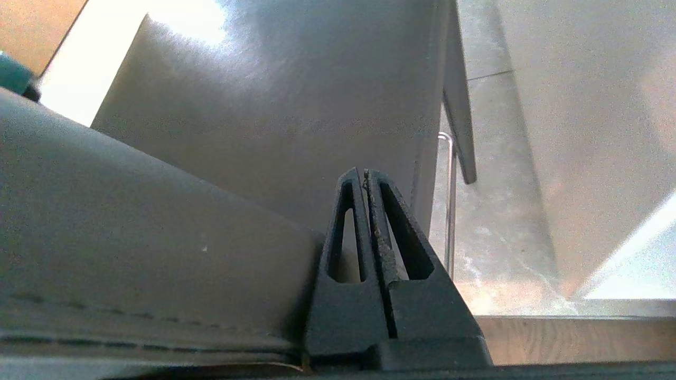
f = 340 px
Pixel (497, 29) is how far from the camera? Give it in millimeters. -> Approx. 901 mm.
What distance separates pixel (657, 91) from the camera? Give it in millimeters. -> Approx. 281 mm.
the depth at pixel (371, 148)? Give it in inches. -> Approx. 7.9 in.
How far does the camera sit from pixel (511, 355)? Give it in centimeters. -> Approx. 53.8 cm.
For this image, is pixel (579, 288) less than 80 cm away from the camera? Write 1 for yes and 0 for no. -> 1
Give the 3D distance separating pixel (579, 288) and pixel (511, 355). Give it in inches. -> Approx. 5.8 in.
